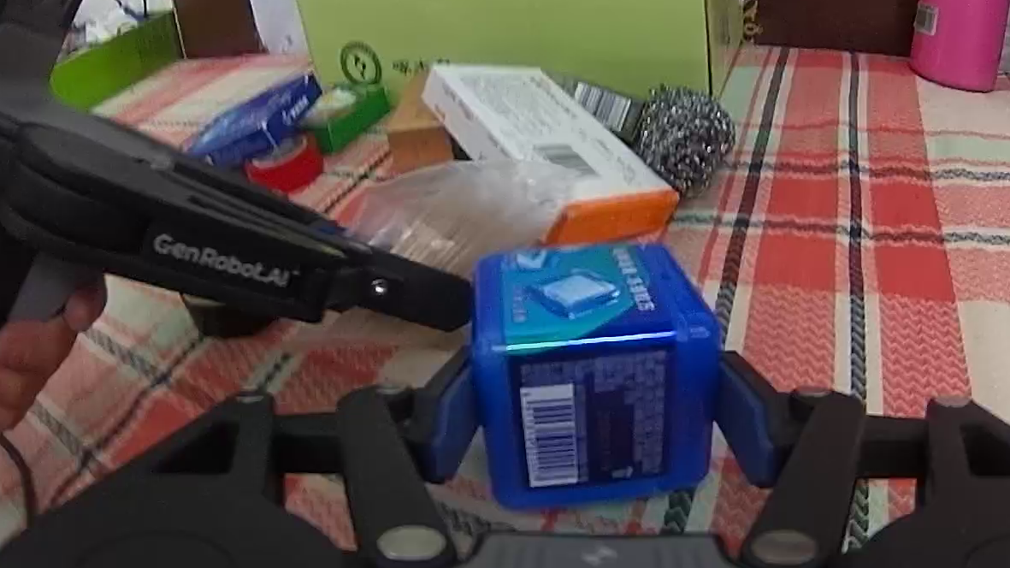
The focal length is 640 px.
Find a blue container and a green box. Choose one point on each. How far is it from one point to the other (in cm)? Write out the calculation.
Blue container: pixel (593, 345), depth ≈ 11.9 cm
Green box: pixel (630, 8), depth ≈ 32.2 cm
Gap across the image ≈ 13.0 cm
Depth gap = 32.2 - 11.9 = 20.3 cm
Straight-line distance = √(gap across the image² + depth gap²) = √(13.0² + 20.3²) = 24.1 cm
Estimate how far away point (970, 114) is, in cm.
32.6
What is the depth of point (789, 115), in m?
0.35
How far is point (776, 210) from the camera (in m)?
0.28
